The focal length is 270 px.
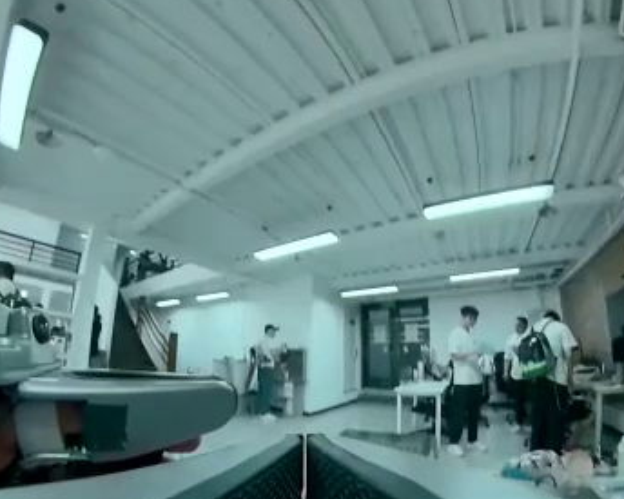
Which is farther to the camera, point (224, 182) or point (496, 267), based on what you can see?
point (496, 267)

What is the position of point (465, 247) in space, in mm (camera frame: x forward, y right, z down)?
(4248, 2508, -95)

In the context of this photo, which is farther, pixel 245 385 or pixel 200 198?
pixel 245 385

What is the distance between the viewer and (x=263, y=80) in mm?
1796

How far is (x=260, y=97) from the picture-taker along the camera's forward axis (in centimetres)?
192.0

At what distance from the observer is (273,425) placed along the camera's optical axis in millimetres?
3666

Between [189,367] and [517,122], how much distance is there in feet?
19.807

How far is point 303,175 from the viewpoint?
9.159ft

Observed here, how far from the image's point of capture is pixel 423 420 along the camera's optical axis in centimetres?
334.0

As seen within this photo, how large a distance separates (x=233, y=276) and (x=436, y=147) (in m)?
3.790

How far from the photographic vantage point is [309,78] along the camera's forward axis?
5.876 feet

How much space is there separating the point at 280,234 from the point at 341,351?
2.809m

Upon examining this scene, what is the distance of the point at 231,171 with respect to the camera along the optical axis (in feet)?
7.857

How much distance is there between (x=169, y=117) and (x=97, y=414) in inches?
97.42

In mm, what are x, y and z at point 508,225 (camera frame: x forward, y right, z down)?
(3464, 2743, -421)

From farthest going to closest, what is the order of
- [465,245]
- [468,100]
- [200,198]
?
1. [465,245]
2. [200,198]
3. [468,100]

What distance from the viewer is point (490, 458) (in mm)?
2159

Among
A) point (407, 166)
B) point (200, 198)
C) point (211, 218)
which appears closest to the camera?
point (407, 166)

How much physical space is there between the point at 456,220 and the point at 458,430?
263.4 cm

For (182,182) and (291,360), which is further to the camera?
(291,360)

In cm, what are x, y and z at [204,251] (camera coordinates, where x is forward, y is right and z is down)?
(449.8, -182.2, -0.5)

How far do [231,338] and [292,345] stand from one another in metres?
1.203

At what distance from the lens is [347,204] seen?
3271 mm
